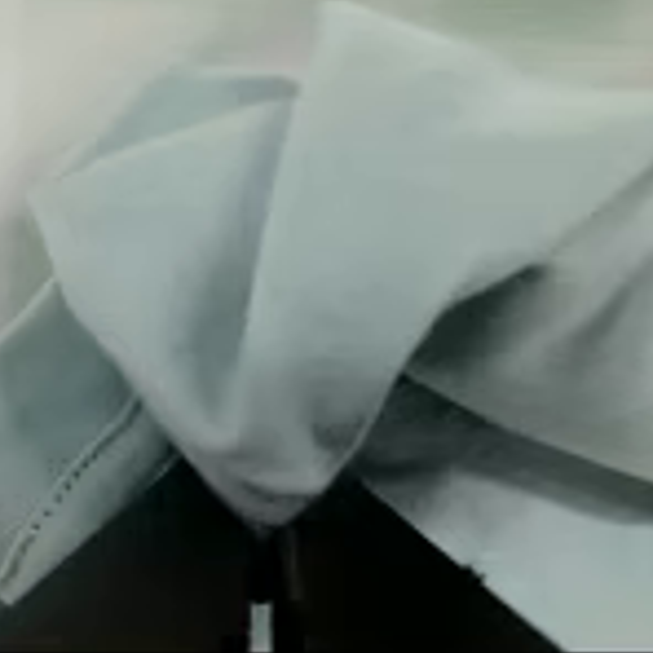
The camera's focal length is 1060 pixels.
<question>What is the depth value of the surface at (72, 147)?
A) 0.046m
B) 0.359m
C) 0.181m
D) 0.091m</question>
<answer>C) 0.181m</answer>
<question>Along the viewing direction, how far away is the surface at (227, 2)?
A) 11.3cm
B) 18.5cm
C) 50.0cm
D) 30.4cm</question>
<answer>B) 18.5cm</answer>
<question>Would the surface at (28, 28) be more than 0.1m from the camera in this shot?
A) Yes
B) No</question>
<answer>A) Yes</answer>
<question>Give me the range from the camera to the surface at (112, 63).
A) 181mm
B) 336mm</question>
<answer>A) 181mm</answer>
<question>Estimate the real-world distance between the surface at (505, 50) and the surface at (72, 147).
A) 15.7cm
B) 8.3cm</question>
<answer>B) 8.3cm</answer>
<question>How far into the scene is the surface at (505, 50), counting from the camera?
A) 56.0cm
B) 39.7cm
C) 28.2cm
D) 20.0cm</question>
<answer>D) 20.0cm</answer>
